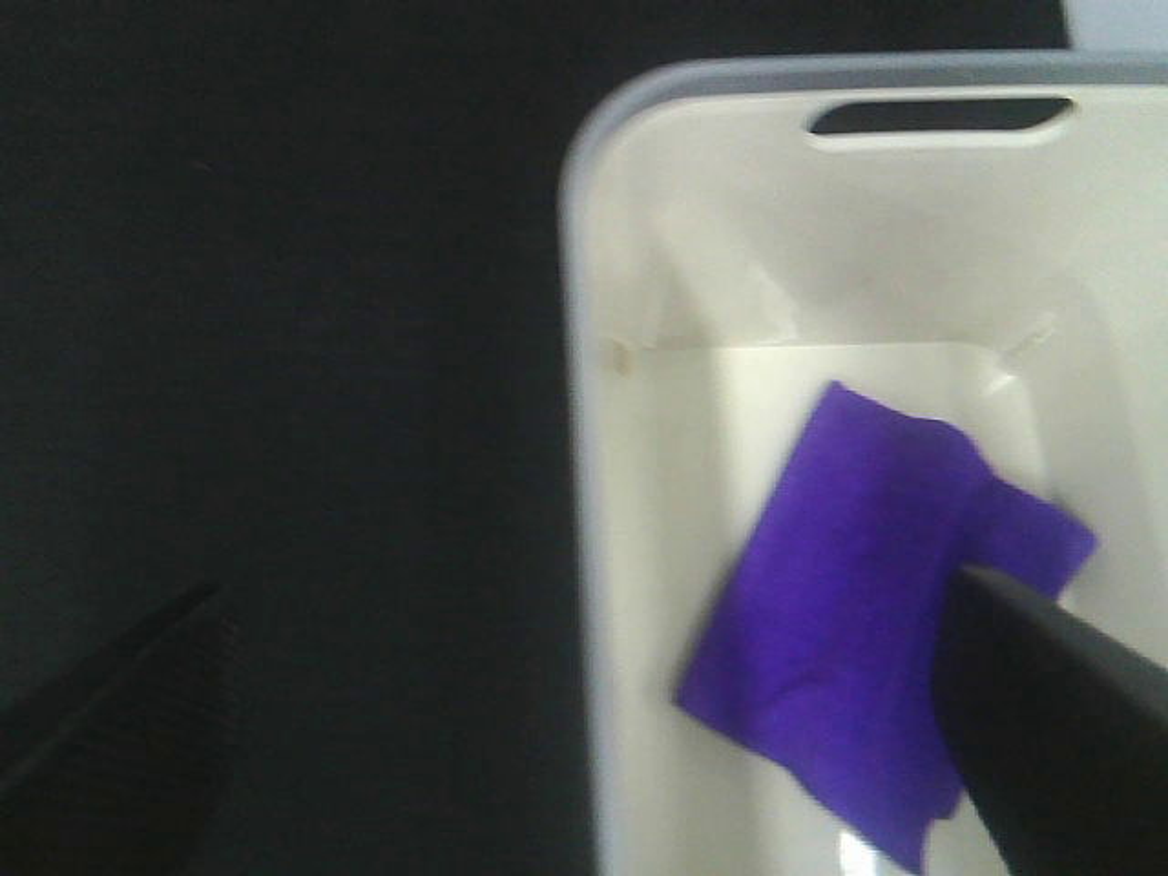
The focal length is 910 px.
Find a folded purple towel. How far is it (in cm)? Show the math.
Position in the image: (860, 630)
Endpoints: (794, 777), (972, 444)
Apparent size = √((972 - 794)² + (777 - 444)²) = 378 px
True size ≈ 17.6 cm
Depth = focal length × true size / apparent size = 910 × 17.6 / 378 = 42.4 cm
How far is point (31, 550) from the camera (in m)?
0.430
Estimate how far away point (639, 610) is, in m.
0.428
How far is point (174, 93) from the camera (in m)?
0.483
